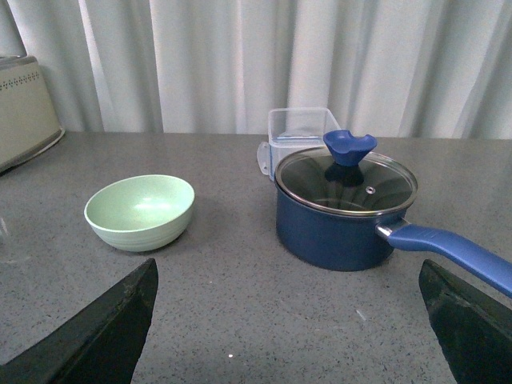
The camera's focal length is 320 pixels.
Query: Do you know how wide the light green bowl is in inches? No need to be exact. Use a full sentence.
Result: The span of the light green bowl from edge to edge is 5 inches.
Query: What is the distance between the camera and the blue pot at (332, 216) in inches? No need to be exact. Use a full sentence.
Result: Measured from the camera, the blue pot at (332, 216) is 12 inches away.
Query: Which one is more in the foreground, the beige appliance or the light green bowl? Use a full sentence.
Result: Out of the beige appliance and the light green bowl, closest to the camera is the light green bowl.
